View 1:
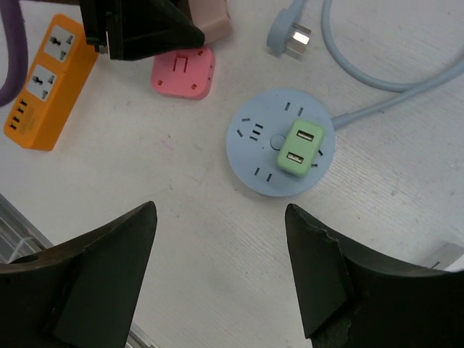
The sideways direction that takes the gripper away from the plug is left.
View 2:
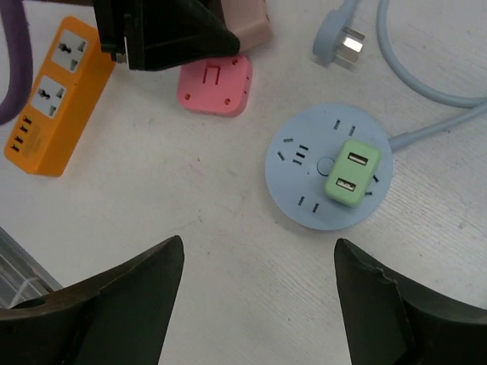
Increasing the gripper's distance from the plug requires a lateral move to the left.
